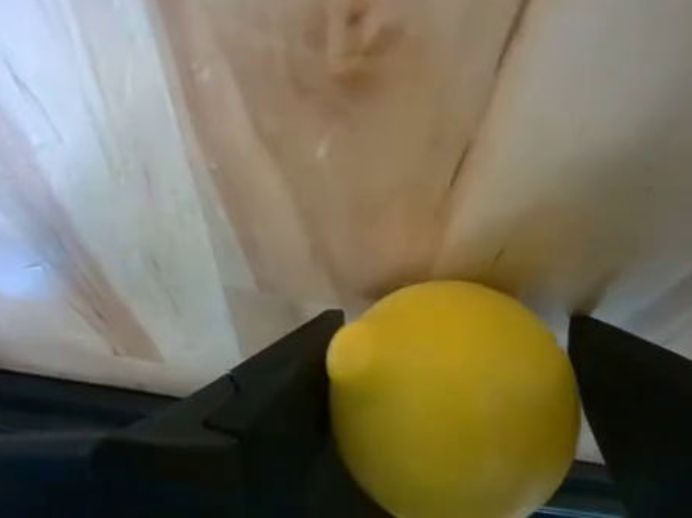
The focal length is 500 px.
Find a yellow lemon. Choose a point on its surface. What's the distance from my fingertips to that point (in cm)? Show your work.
Where the fingertips would meet: pixel (459, 333), depth ~ 11.0 cm
Yellow lemon: pixel (452, 398), depth ~ 7.7 cm
Forward = object depth - fingertip depth = 7.7 - 11.0 = -3.3 cm
Right of the fingertips ~ -0.4 cm
Down from the fingertips ~ 0.4 cm
Total distance = sqrt(forward**2 + right**2 + down**2) = sqrt((-3.3)**2 + (-0.4)**2 + 0.4**2) = 3.3 cm
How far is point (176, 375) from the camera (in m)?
0.172
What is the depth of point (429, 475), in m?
0.077
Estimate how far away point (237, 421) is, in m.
0.061
